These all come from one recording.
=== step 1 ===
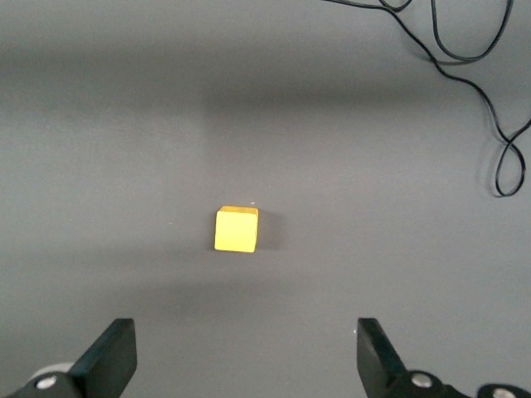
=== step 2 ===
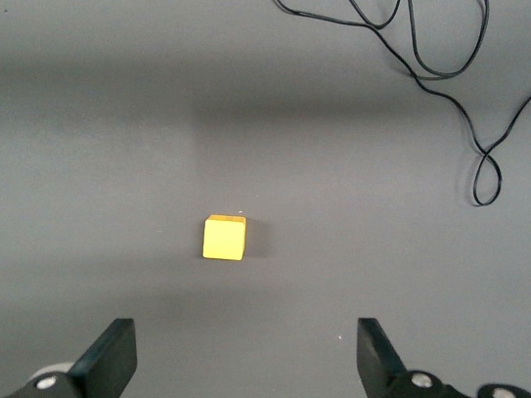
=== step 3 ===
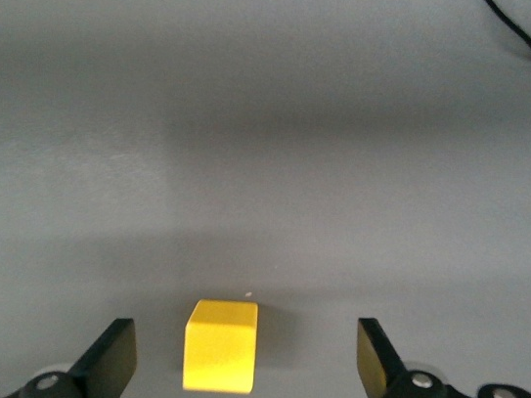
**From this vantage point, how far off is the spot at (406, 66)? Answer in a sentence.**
It's about 30.7 cm away.

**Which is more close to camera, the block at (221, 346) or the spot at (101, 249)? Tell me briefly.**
Closer: the block at (221, 346)

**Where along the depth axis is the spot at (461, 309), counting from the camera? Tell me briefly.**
Approximately 31.7 cm.

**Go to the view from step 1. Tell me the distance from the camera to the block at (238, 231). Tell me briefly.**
47.8 cm from the camera.

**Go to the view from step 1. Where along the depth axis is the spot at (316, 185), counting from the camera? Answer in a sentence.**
It's about 52.0 cm away.

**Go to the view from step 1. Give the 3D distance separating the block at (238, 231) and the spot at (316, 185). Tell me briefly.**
roughly 12.7 cm

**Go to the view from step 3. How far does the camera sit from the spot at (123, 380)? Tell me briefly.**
About 13.9 cm from the camera.

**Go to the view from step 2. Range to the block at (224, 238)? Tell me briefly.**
Maybe 48.9 cm.

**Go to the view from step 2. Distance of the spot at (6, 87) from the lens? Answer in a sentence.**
The spot at (6, 87) sits about 52.6 cm away.

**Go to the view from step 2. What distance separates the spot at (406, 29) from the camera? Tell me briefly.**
52.0 cm, roughly.

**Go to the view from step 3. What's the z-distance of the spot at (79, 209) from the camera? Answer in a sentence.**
The depth is 31.4 cm.

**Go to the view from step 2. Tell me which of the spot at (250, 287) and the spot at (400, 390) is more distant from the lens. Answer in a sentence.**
The spot at (250, 287) is further away.

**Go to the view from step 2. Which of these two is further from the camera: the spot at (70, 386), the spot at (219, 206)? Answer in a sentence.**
The spot at (219, 206) is deeper.

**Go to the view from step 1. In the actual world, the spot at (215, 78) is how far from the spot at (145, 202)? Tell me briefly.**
Estimated: 19.5 cm.

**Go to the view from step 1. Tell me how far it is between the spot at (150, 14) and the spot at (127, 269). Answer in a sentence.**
My estimate is 35.4 cm.

